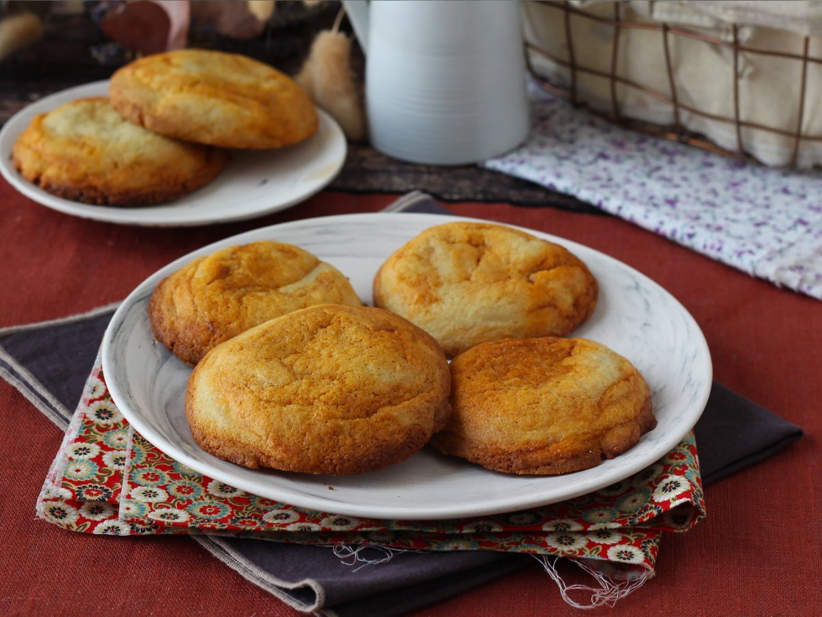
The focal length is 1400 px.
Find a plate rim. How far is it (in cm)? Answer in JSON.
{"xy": [389, 509], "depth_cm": 44.0}
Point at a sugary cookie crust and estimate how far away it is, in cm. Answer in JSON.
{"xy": [321, 391], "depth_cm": 46.2}
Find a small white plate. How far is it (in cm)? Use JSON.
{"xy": [423, 472], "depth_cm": 47.7}
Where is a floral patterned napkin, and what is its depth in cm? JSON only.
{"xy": [209, 505], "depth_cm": 47.0}
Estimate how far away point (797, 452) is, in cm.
52.5
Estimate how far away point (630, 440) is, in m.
0.47
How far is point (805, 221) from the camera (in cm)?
67.8
